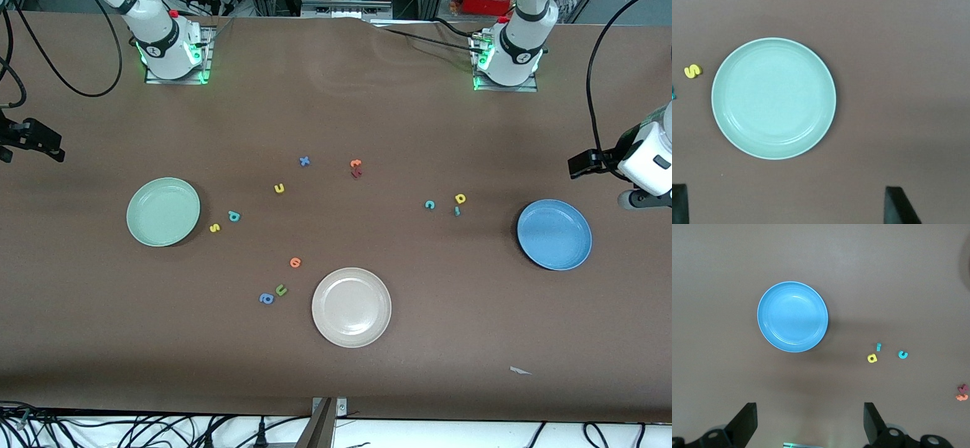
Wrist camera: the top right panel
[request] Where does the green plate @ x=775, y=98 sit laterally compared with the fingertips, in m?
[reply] left 0.045
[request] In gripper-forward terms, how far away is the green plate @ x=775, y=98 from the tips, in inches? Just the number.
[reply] 15.3
